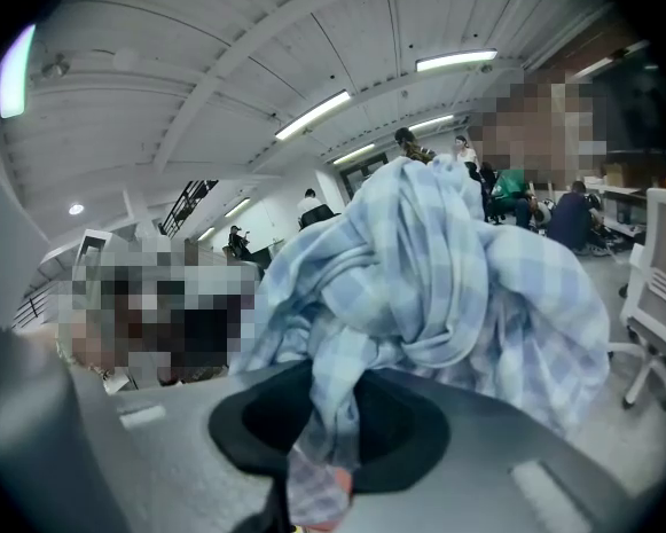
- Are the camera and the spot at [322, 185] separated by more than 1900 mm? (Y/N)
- Y
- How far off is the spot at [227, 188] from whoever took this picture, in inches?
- 162.6 in
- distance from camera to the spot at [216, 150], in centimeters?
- 243.9 cm
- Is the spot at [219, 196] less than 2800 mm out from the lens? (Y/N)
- N
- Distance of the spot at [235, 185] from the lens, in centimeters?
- 416.2 cm
